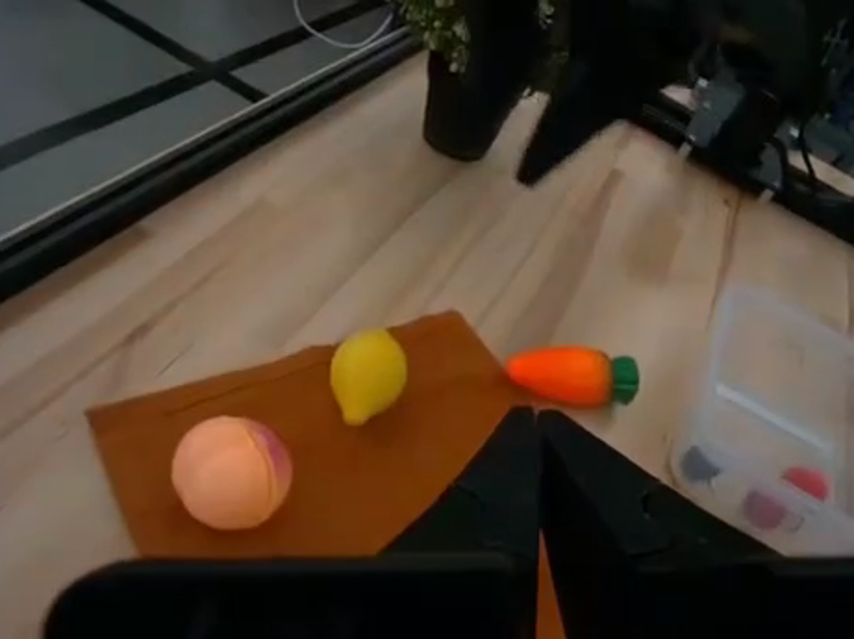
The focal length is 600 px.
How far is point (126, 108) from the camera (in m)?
1.759
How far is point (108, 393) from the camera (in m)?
0.314
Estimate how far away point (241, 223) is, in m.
0.420
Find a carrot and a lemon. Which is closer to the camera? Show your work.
Carrot: pixel (573, 376), depth ≈ 38.4 cm
Lemon: pixel (371, 358), depth ≈ 33.4 cm
Comparison: 33.4 < 38.4
Closer to the camera: lemon
